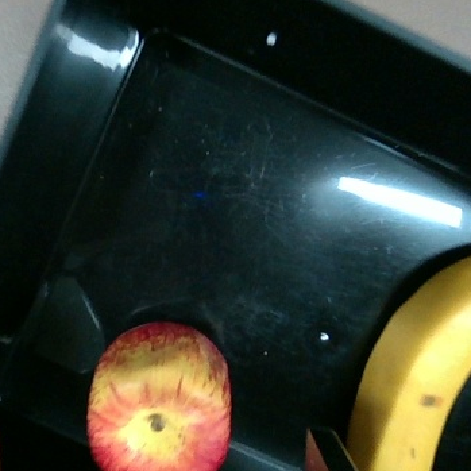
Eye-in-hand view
- To approach the banana from its side facing away from the gripper, should you come in from the right or left, in the camera's view?
= right
- In a pixel editor, which arrow, right or left, would you hold to drag a marker placed on the banana over to the apple?
= left
- If the apple gets towed away from the middle of the image, which side goes last, left or right?
= right
